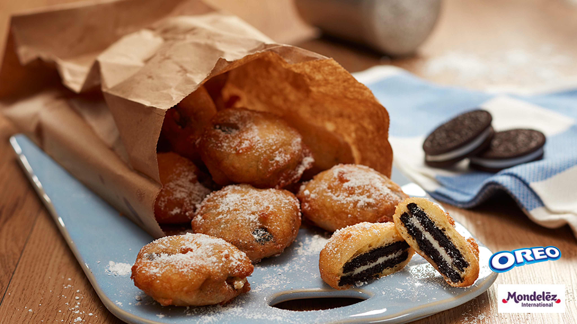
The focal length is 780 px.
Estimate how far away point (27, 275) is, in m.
0.36
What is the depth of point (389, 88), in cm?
58.7
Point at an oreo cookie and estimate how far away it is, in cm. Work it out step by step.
Position in the image: (510, 150)
Opposite edges: (470, 165), (544, 138)
Apparent span = √((544 − 470)² + (165 − 138)²) = 79 px
True span ≈ 4.6 cm
Distance = focal length × true span ÷ apparent span = 780 × 4.6 ÷ 79 = 45.4 cm
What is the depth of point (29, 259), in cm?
37.1
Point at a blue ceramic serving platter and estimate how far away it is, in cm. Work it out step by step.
Position in the image: (269, 276)
Opposite edges: (55, 221), (480, 293)
Apparent span = √((480 − 55)² + (293 − 221)²) = 431 px
True span ≈ 18.9 cm
Distance = focal length × true span ÷ apparent span = 780 × 18.9 ÷ 431 = 34.2 cm
